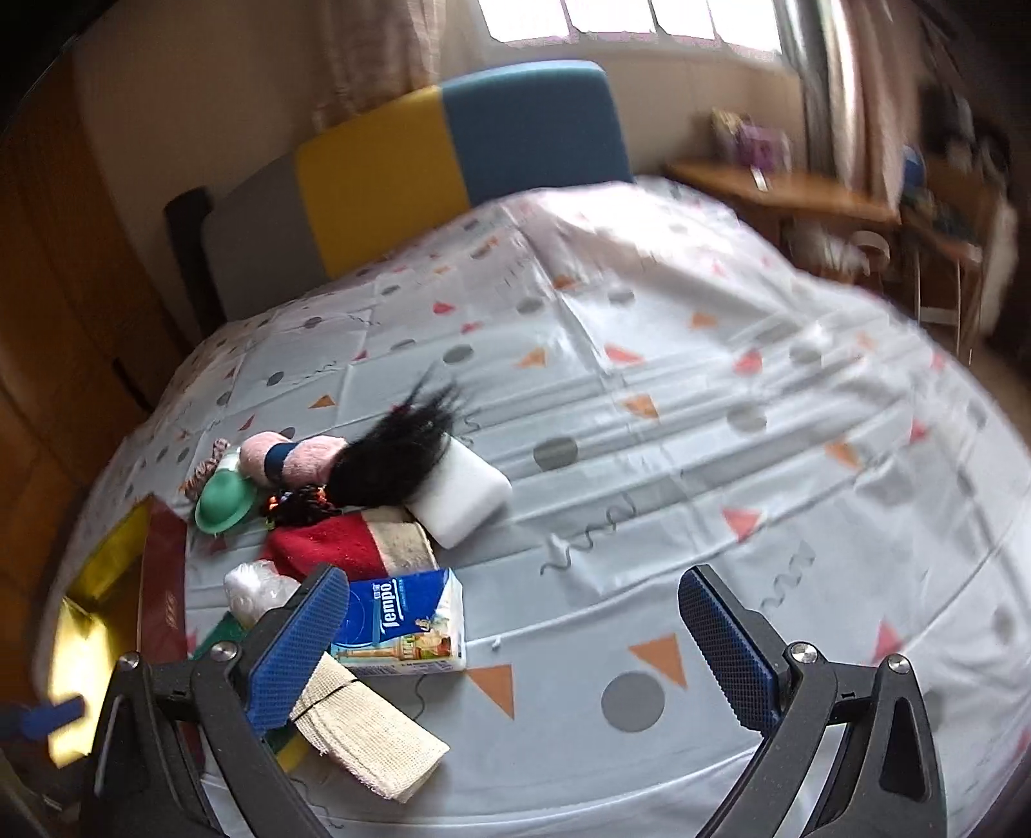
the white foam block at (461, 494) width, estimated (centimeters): 4.7
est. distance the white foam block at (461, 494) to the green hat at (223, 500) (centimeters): 22.2
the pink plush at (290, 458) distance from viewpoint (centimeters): 27.6
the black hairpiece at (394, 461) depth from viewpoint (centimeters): 25.0
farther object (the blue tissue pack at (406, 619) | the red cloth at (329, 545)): red cloth
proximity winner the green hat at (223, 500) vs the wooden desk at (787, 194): green hat
